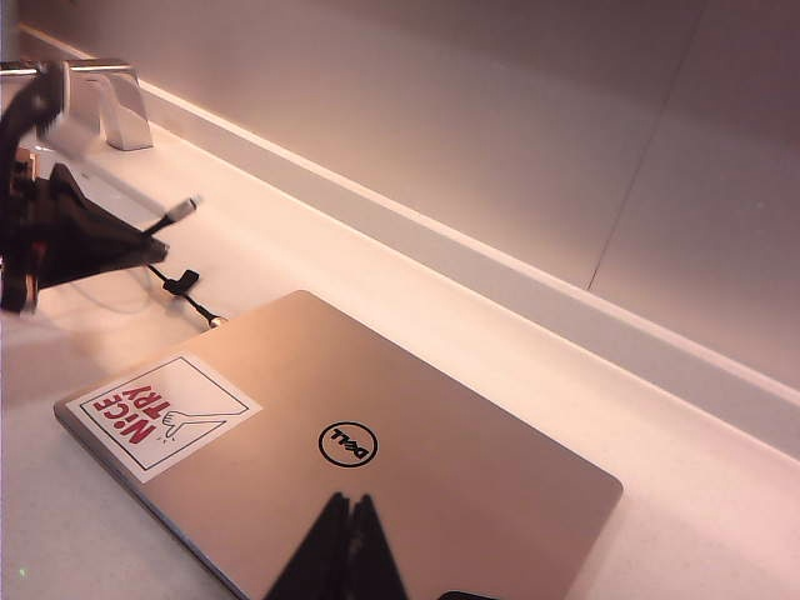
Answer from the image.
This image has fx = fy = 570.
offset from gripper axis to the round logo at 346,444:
3.6 cm to the left / 20.3 cm down.
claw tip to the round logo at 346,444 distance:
29.7 cm.
